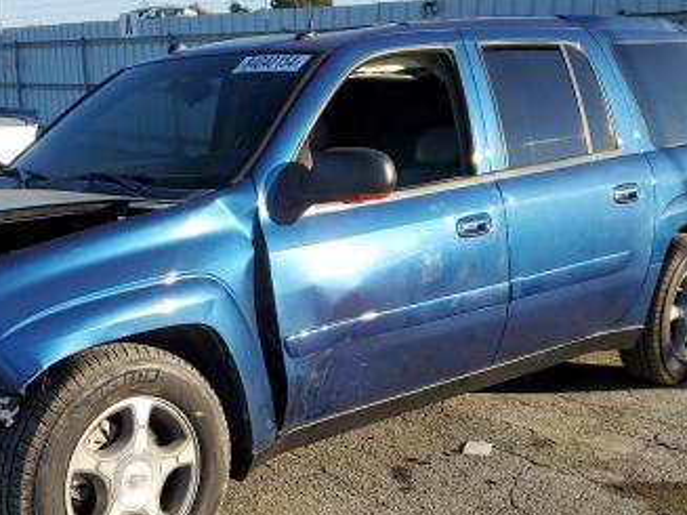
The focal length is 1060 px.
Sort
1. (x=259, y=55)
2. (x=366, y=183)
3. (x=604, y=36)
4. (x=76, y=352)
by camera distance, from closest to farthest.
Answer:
(x=76, y=352) → (x=366, y=183) → (x=259, y=55) → (x=604, y=36)

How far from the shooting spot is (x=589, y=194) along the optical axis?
4782 millimetres

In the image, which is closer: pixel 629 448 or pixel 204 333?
pixel 204 333

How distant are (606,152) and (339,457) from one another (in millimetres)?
1883

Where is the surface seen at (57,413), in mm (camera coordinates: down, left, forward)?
(452, 831, 3016)

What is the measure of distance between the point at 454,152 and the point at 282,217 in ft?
3.33

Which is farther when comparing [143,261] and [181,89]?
[181,89]

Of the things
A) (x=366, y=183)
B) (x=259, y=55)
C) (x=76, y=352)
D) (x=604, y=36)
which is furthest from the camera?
(x=604, y=36)

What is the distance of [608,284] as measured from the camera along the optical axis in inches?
194

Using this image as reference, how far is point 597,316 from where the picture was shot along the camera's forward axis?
16.3ft

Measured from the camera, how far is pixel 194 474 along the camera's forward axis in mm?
3403

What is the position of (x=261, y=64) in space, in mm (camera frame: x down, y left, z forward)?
(-769, 329, 4254)

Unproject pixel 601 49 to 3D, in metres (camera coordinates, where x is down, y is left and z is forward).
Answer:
(-1.00, -1.24, 5.24)

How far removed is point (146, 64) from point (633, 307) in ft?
8.52

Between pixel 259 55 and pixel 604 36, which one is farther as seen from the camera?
pixel 604 36

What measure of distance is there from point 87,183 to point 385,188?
3.87 feet

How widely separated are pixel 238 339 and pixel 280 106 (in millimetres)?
943

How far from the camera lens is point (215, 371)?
356 cm

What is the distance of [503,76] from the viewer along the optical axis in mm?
4607

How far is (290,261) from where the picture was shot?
11.9 feet

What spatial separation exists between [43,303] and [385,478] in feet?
6.01

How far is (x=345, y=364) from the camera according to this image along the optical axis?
3.81 meters

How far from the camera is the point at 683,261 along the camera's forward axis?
543cm
